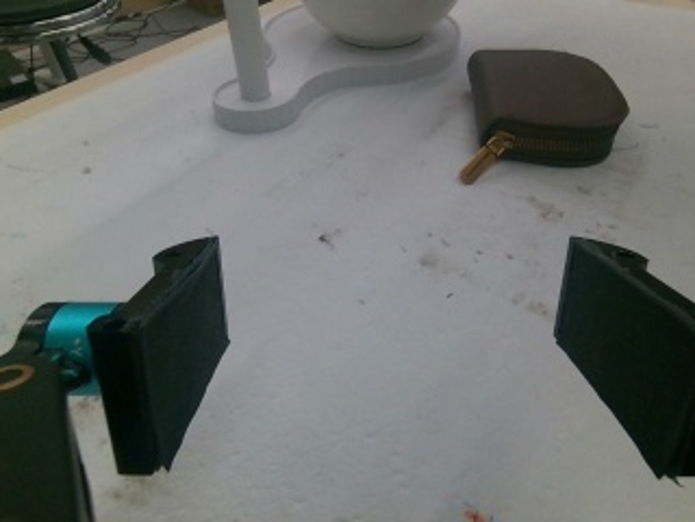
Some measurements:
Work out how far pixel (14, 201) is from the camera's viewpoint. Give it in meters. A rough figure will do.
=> 0.26 m.
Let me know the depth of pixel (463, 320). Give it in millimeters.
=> 194 mm.
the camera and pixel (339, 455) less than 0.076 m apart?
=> No.
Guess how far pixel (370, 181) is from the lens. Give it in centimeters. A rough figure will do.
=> 27 cm.
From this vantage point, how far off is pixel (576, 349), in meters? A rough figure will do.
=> 0.10 m.
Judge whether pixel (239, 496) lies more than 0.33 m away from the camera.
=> No.
